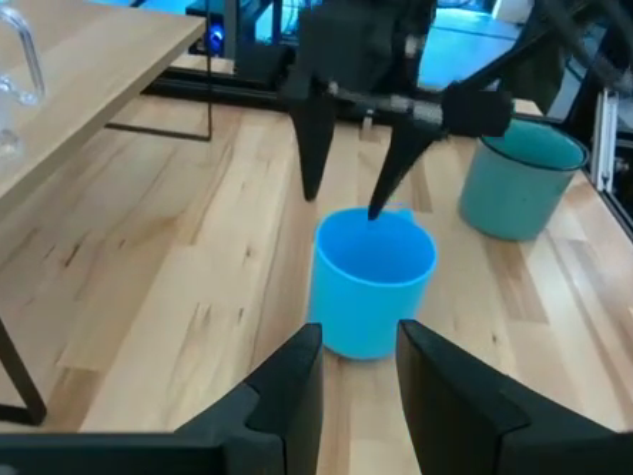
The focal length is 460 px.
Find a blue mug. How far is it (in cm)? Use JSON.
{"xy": [375, 256], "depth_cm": 37.1}
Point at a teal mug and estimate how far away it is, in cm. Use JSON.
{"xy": [518, 201], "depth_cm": 46.4}
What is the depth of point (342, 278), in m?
0.297
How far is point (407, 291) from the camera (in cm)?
29.8
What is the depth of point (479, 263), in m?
0.468
